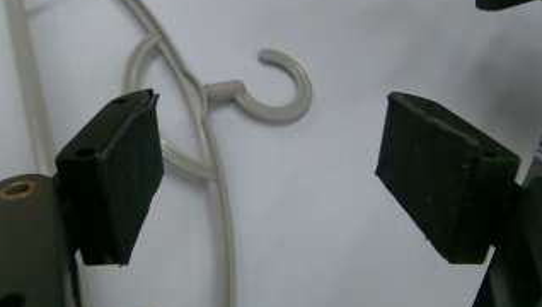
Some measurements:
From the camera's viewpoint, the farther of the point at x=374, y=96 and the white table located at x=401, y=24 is the white table located at x=401, y=24.
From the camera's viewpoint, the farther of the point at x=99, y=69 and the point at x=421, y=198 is the point at x=99, y=69.
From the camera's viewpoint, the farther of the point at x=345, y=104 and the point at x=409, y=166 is the point at x=345, y=104.
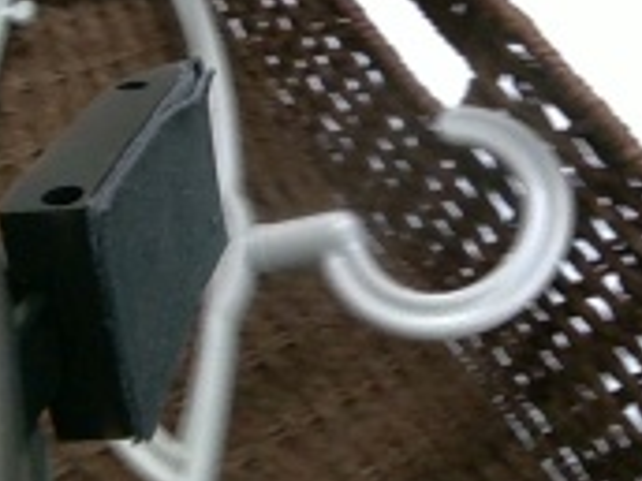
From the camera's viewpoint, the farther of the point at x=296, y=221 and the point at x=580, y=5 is the point at x=580, y=5.
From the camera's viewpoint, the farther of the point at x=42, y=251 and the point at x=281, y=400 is the point at x=281, y=400.
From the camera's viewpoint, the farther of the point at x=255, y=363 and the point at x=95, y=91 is the point at x=95, y=91.
